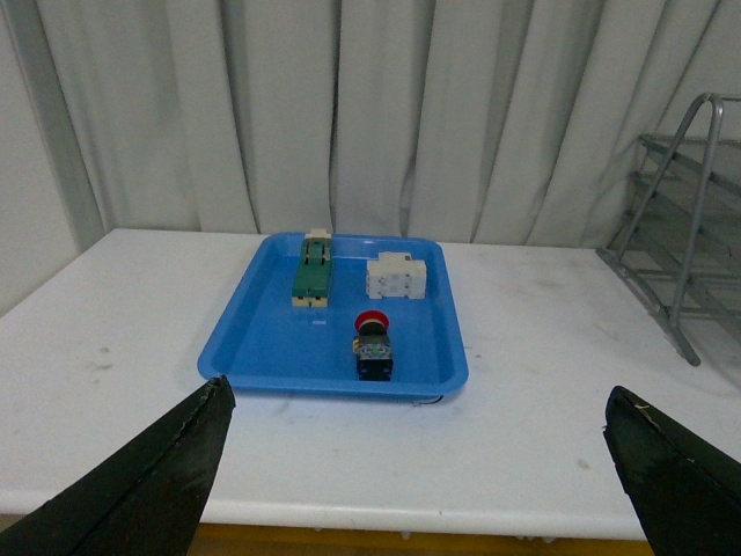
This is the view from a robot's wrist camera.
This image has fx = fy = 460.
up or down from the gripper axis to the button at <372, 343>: down
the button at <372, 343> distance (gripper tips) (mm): 373
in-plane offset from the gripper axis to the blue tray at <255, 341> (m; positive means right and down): [-0.14, 0.25]
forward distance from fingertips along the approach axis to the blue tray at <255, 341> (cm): 34
